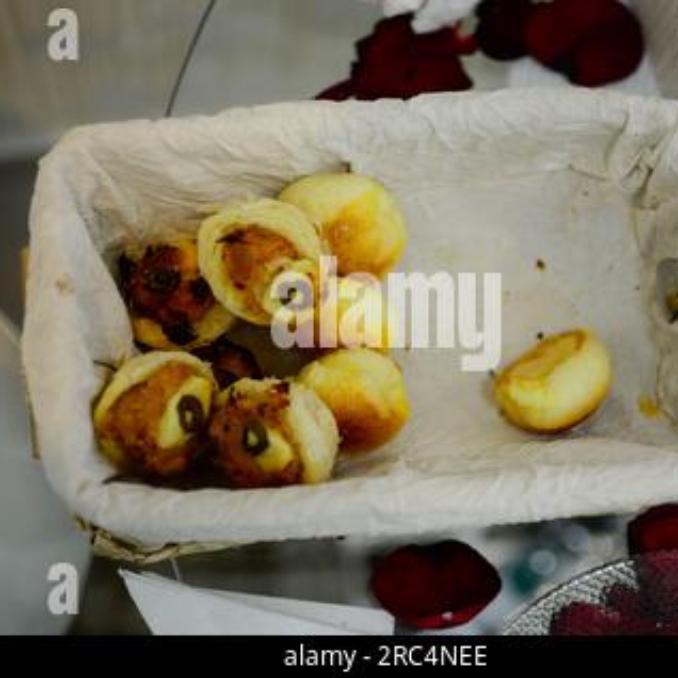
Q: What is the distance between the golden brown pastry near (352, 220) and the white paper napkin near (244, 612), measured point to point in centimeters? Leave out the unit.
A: 17.0
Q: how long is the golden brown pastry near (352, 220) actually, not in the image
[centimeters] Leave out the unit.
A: 5.2
